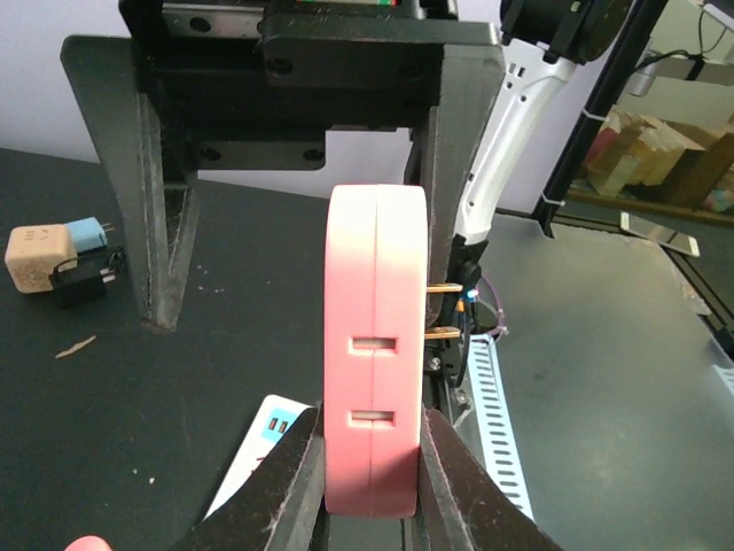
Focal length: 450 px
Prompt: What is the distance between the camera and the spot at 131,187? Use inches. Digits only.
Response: 4.8

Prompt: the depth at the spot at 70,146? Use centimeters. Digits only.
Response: 76.9

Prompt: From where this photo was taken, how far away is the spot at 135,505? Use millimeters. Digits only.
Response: 374

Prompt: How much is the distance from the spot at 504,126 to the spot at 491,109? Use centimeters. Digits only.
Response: 32.5

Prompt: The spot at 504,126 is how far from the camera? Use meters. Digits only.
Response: 0.427

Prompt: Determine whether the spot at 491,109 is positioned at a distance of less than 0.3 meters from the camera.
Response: yes

